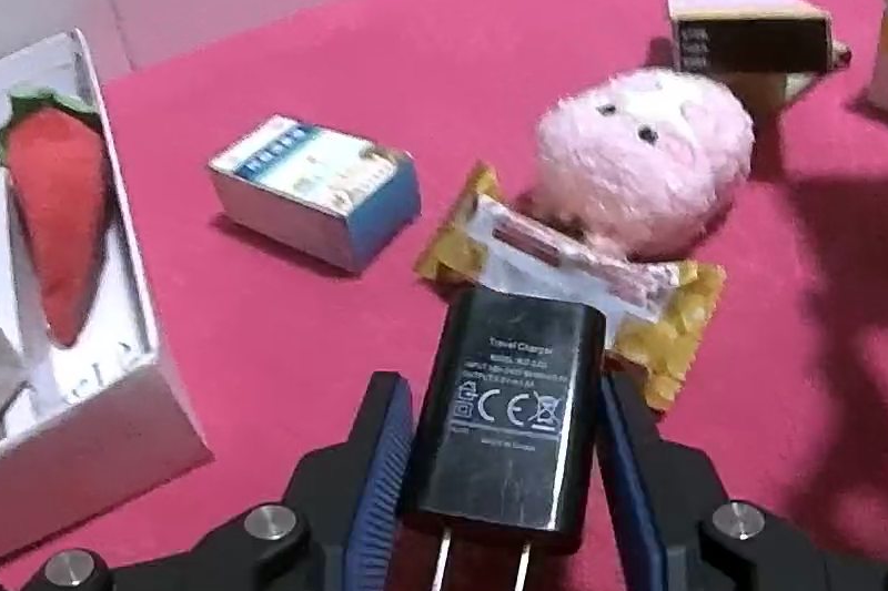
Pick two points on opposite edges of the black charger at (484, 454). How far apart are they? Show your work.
Actual size ~ 2.7 cm
Edge pixels: (417, 443), (590, 473)
Size in the image = sqrt((590 - 417)**2 + (473 - 443)**2) = 176 px
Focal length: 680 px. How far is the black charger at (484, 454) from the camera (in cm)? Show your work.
Depth = focal length * actual size / size in the image = 680 * 2.7 / 176 = 10.4 cm
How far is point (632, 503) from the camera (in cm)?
8.2
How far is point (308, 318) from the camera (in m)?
0.20
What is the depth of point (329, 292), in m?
0.21
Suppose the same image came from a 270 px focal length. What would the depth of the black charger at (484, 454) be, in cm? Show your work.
Depth = focal length * actual size / size in the image = 270 * 2.7 / 176 = 4.1 cm
